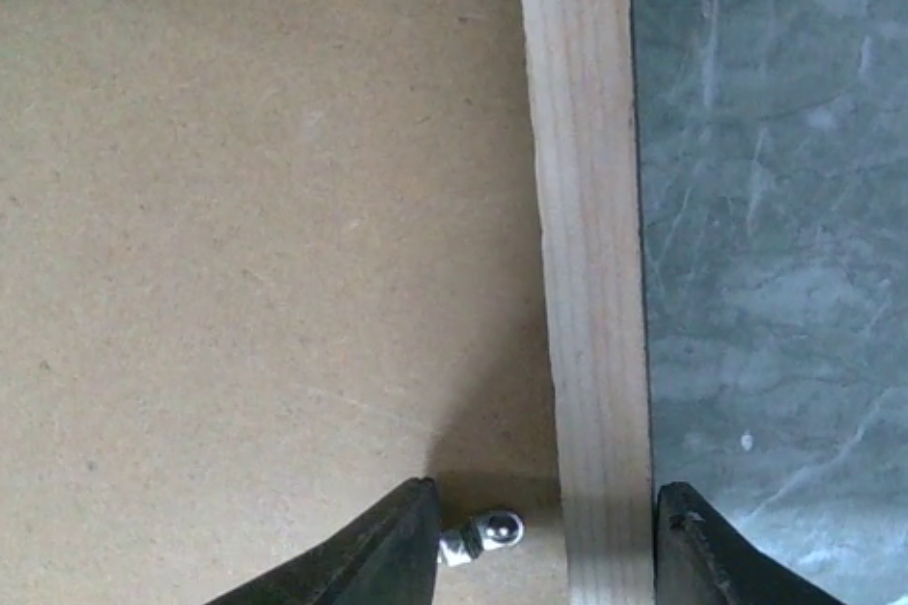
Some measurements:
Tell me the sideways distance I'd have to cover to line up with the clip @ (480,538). 0.5 in to the left
